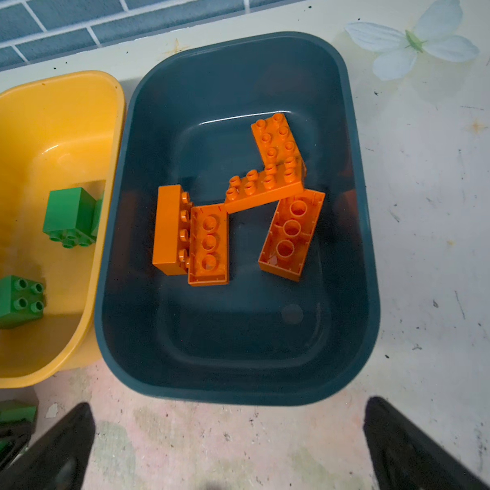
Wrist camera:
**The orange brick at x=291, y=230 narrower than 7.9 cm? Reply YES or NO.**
YES

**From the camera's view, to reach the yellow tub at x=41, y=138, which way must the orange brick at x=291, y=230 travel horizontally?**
left

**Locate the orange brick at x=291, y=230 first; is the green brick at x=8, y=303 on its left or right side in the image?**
left

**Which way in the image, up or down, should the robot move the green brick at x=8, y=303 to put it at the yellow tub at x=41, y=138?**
up

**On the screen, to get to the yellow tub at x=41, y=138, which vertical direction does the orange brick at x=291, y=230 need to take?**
up

